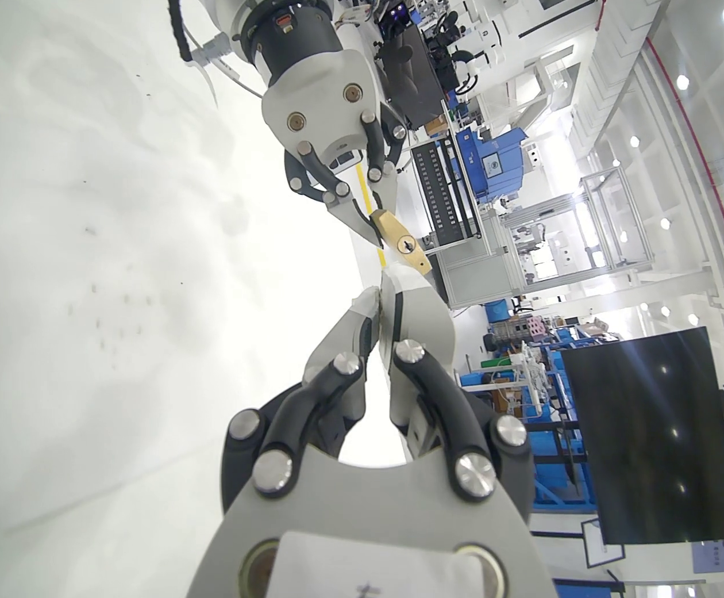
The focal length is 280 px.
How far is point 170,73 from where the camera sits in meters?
0.310

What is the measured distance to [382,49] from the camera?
3.327 m

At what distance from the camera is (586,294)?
5211mm

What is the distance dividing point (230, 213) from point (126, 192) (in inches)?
4.47

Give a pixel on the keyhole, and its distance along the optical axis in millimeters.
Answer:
[407,245], 174 millimeters

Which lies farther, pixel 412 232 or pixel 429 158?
pixel 412 232

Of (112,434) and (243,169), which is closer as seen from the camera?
(112,434)

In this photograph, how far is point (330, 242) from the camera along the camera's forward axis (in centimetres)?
50.9

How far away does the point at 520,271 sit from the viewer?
2631mm

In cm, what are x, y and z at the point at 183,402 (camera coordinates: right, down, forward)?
(-17.0, 10.0, 26.1)

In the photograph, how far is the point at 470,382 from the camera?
3.017 m

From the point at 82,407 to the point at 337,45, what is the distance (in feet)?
1.046

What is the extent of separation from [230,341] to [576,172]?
8.518m

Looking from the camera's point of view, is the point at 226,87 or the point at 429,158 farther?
the point at 429,158

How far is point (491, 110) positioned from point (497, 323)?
5510 mm

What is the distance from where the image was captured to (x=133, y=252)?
24.9 centimetres

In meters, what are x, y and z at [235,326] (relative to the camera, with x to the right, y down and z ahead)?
(-0.146, 0.032, 0.322)

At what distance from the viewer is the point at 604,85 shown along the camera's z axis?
183.10 inches
